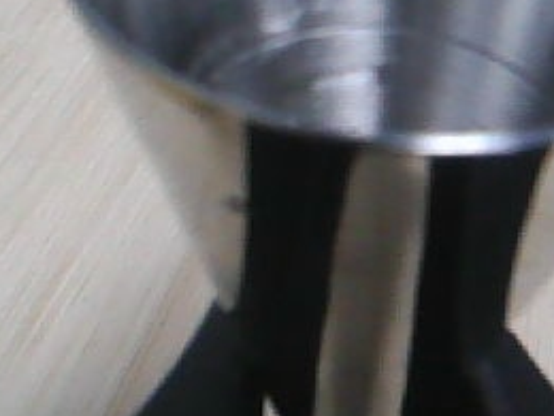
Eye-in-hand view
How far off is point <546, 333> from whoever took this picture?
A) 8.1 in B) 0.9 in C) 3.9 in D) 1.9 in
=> A
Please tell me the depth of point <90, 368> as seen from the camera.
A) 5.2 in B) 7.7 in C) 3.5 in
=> B
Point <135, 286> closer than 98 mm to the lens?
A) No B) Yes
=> A
